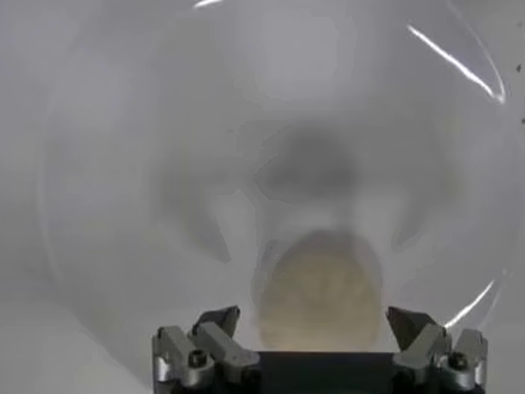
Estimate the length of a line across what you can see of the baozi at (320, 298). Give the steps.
Real size ≈ 8.6 cm
Edge pixels: (258, 298), (380, 298)
Size in the image = 380 - 258 = 122 px
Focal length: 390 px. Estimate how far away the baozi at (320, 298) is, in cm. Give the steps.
Distance = focal length * real size / size in the image = 390 * 8.6 / 122 = 27.5 cm
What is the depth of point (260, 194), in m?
0.271
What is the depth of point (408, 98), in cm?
27.8
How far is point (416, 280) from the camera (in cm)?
28.1
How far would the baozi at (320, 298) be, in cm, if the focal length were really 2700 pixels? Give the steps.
Distance = focal length * real size / size in the image = 2700 * 8.6 / 122 = 190.3 cm
